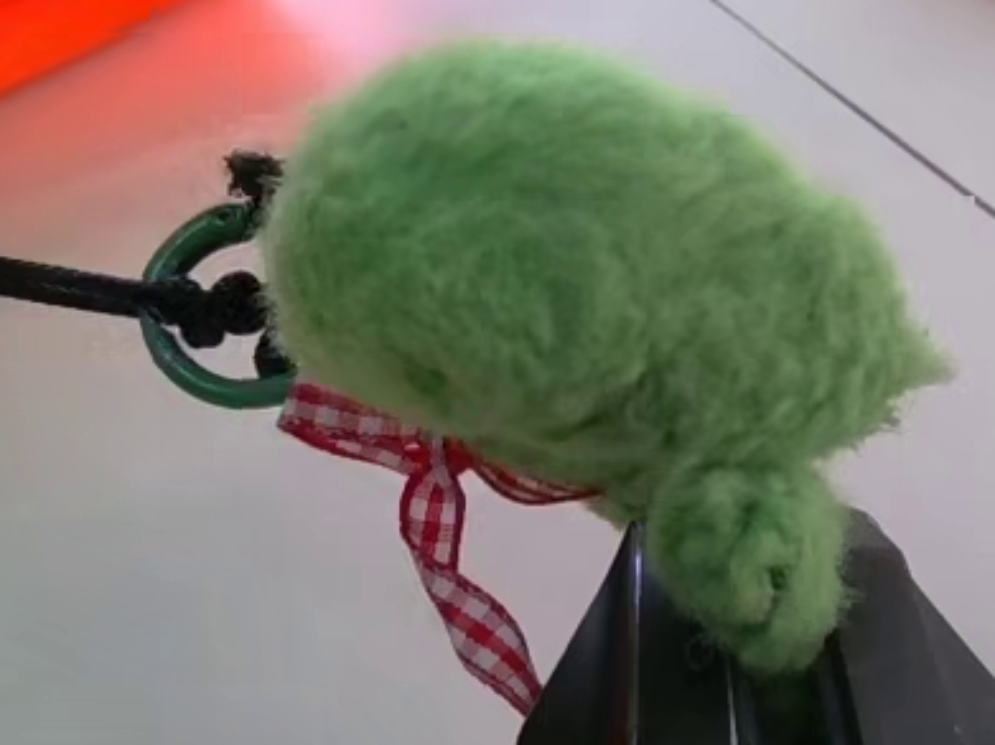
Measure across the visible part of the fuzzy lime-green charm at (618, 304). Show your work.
Real span ≈ 3.0 cm
Endpoints: (511, 468), (740, 120)
Span in pixels = √((740 − 511)² + (468 − 120)²) = 417 px
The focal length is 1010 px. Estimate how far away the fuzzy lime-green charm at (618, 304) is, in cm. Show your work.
Depth = focal length × real span / span in pixels = 1010 × 3.0 / 417 = 7.3 cm
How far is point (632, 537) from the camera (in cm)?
8.0
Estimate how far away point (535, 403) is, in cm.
6.8
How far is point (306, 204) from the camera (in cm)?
6.7
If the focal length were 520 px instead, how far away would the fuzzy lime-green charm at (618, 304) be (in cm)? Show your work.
Depth = focal length × real span / span in pixels = 520 × 3.0 / 417 = 3.7 cm
